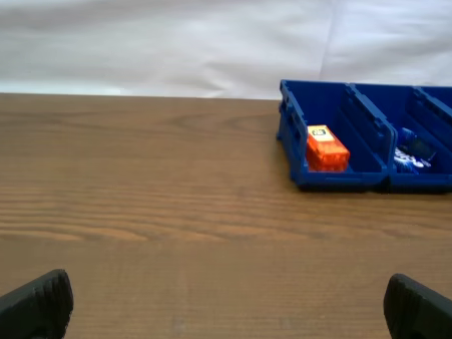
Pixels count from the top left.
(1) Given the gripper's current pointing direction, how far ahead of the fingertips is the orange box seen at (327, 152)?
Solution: ~28.1 cm
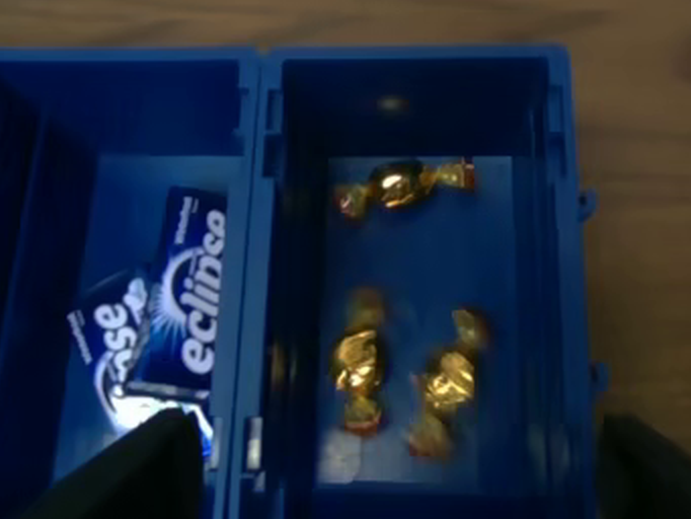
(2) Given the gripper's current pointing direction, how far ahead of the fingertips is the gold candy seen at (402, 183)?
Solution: ~17.4 cm
